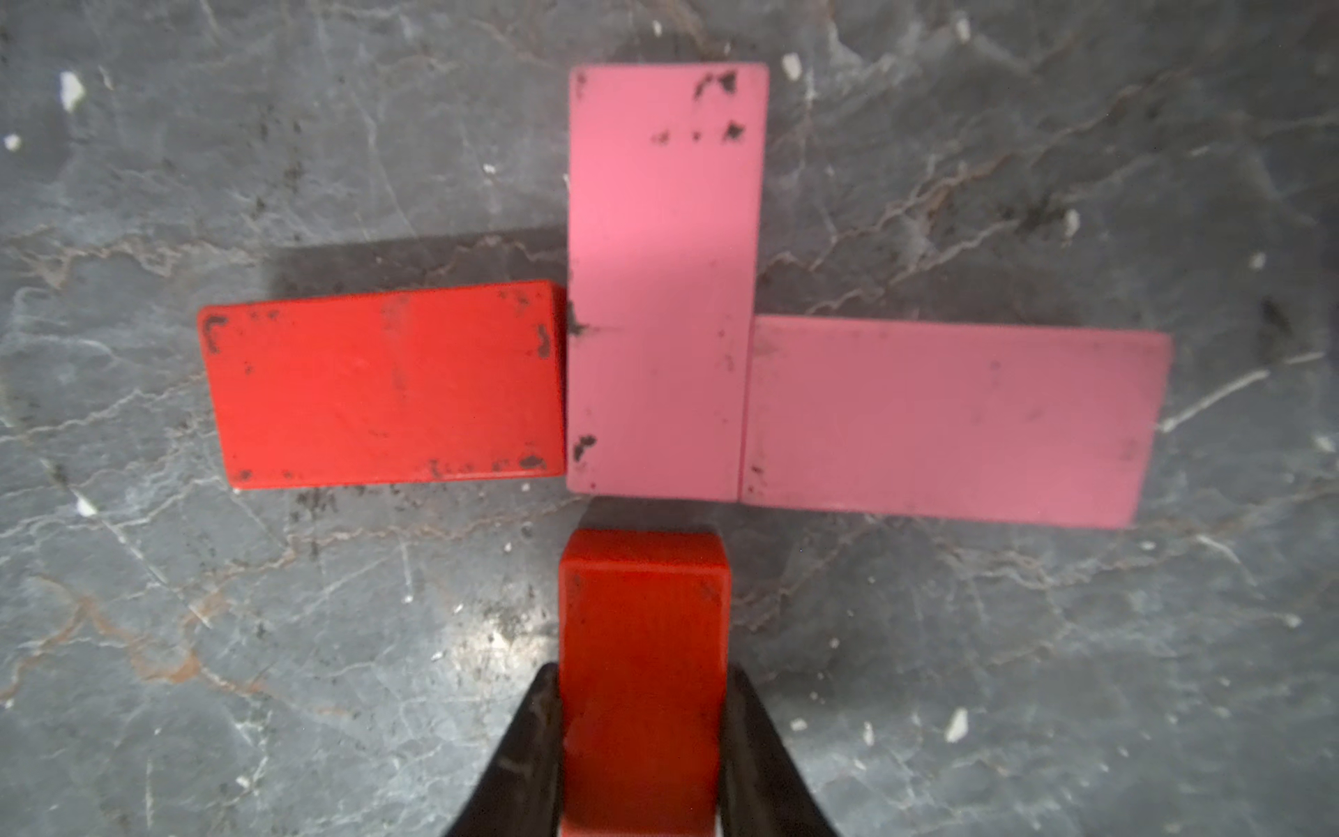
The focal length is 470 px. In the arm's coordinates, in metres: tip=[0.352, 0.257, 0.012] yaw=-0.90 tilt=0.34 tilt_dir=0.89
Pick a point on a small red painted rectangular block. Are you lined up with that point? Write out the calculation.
Small red painted rectangular block: at (640, 636)
Where the gripper would land: (647, 687)
Offset right in the picture ≈ -0.001 m
Offset up in the picture ≈ 0.018 m
Picture right, in the arm's axes = (cos(yaw), sin(yaw)) = (cos(-0.90), sin(-0.90)) = (0.622, -0.783)
Picture up, in the arm's axes = (-sin(yaw), cos(yaw)) = (0.783, 0.622)
Move = offset right * picture right + offset up * picture up = -0.001 * (0.622, -0.783) + 0.018 * (0.783, 0.622) = (0.013, 0.012) m
Goal = tip + move = (0.352, 0.257) + (0.013, 0.012) = (0.365, 0.269) m
Length of the move = sqrt(0.013^2 + 0.012^2) = 0.018 m
Lined up (within 0.02 m)? 0.018 < 0.02, so yes
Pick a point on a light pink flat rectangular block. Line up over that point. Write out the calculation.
Light pink flat rectangular block: at (662, 290)
Where the gripper would land: (647, 687)
Offset right in the picture ≈ 0.002 m
Offset up in the picture ≈ 0.072 m
Picture right, in the arm's axes = (cos(yaw), sin(yaw)) = (cos(-0.90), sin(-0.90)) = (0.622, -0.783)
Picture up, in the arm's axes = (-sin(yaw), cos(yaw)) = (0.783, 0.622)
Move = offset right * picture right + offset up * picture up = 0.002 * (0.622, -0.783) + 0.072 * (0.783, 0.622) = (0.058, 0.043) m
Goal = tip + move = (0.352, 0.257) + (0.058, 0.043) = (0.410, 0.300) m
Length of the move = sqrt(0.058^2 + 0.043^2) = 0.072 m
Already lined up (within 0.02 m)? 0.072 >= 0.02, so no
